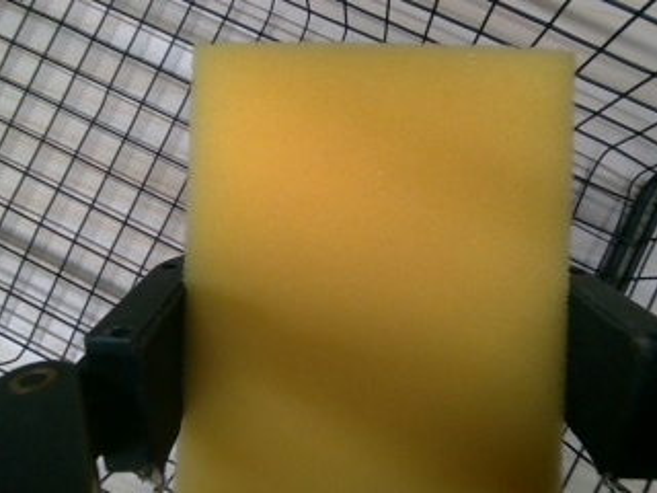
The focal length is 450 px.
is the camera less than 30 centimetres away from the surface at x=140, y=118
(Y/N)
Answer:
Y
Need to know the nearer one: the surface at x=91, y=52 or the surface at x=122, y=329.
Answer:
surface at x=122, y=329
Is the surface at x=155, y=122 nearer to the camera than the surface at x=438, y=356, or the other way round?
Answer:
surface at x=438, y=356
